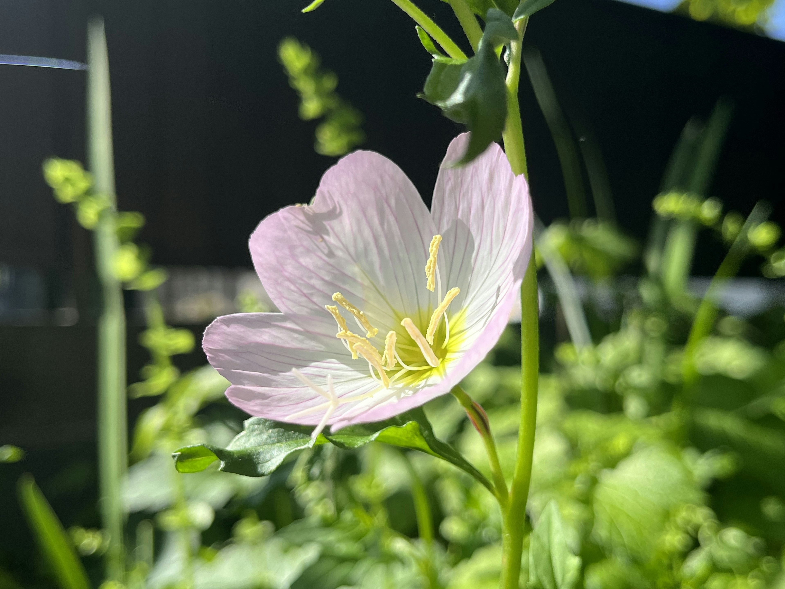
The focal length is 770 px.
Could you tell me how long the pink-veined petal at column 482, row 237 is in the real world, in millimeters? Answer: Approximately 30 millimeters.
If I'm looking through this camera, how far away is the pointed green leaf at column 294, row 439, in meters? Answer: Approximately 0.103 meters.
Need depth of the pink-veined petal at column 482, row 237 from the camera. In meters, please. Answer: Approximately 0.107 meters.
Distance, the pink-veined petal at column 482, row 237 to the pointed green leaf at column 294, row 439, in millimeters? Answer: Approximately 38 millimeters.
